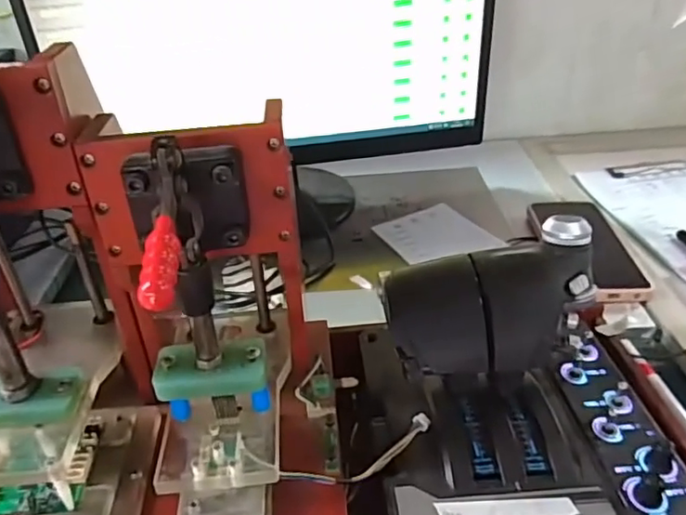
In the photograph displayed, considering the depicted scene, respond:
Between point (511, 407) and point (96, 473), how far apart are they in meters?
0.263

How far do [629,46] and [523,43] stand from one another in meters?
0.147

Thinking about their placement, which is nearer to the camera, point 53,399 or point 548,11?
point 53,399

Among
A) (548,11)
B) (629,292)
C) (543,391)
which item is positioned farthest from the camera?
(548,11)

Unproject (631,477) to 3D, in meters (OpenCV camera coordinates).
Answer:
(0.170, 0.128, 0.352)

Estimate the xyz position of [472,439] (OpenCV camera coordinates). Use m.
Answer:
(0.081, 0.113, 0.372)

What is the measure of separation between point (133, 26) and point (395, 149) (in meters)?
0.342

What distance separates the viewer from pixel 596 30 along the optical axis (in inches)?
31.46

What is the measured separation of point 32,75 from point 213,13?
0.399m

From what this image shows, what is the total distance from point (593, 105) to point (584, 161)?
114 mm

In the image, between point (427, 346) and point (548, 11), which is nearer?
point (427, 346)

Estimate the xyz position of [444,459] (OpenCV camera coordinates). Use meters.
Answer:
(0.062, 0.124, 0.364)

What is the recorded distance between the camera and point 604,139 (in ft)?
2.808

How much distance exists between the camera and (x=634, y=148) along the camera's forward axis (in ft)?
2.751

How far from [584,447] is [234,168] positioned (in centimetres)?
27.7

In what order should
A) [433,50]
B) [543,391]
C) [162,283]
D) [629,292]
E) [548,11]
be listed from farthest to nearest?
[548,11], [433,50], [629,292], [543,391], [162,283]

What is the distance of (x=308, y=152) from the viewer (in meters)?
0.716

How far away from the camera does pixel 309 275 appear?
2.062 feet

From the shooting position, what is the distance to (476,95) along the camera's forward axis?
681 millimetres

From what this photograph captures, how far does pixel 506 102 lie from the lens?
2.844 ft

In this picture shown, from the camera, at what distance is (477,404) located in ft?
1.285

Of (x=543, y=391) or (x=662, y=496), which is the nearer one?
(x=662, y=496)

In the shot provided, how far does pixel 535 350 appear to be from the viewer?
386 mm
